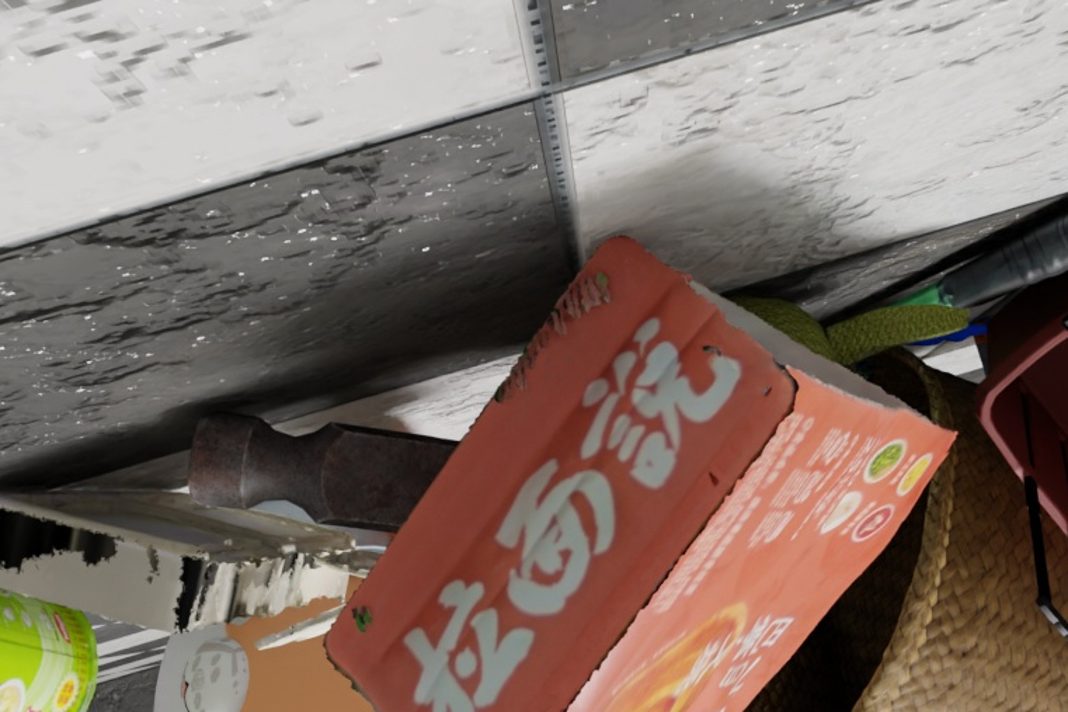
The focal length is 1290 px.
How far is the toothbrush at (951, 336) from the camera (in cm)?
77.8
